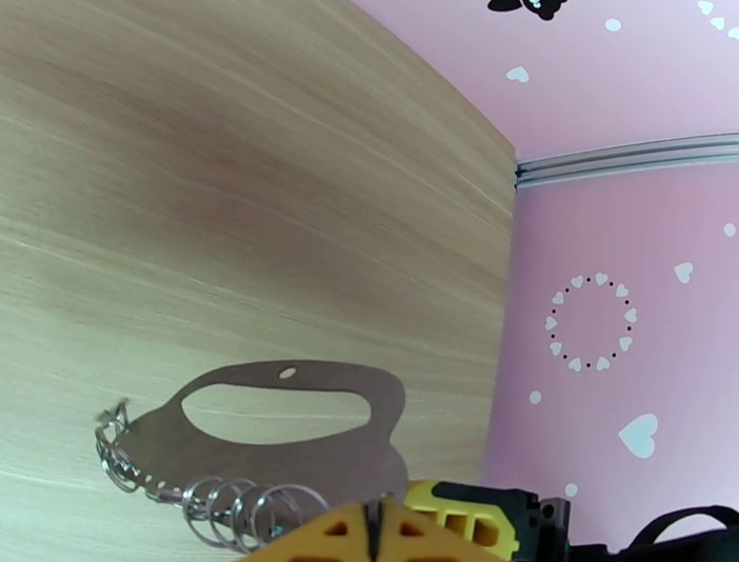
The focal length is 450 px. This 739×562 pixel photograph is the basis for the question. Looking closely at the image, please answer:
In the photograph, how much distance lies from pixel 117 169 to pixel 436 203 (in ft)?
1.343

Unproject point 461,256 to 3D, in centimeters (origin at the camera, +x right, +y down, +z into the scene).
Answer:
(13.1, -3.6, 62.2)

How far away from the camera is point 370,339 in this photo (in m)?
0.488

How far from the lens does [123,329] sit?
0.999 feet

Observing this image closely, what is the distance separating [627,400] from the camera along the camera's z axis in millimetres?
575

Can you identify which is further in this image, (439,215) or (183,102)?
(439,215)

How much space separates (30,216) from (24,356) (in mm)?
104

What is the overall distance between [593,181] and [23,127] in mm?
850

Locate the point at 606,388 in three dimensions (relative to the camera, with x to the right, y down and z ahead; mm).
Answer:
(375, 166, 606)

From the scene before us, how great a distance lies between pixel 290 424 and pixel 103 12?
0.440 m

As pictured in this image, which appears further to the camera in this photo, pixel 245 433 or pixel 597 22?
pixel 597 22

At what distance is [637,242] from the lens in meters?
0.642

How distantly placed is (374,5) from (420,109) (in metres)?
0.166

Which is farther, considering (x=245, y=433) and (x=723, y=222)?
(x=723, y=222)

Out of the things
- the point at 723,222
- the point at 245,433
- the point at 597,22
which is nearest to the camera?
the point at 245,433

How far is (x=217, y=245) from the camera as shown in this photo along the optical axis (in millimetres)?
368

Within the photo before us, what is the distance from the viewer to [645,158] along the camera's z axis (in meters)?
0.649

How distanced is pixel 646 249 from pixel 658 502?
41.0 centimetres

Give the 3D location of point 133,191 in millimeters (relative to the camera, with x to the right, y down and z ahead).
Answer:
(-192, -75, 314)

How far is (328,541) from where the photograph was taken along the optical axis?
2.76 inches

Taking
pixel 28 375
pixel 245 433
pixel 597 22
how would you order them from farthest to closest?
pixel 597 22 → pixel 245 433 → pixel 28 375

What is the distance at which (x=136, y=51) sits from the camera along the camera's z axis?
12.13 inches

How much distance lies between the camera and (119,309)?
302 mm
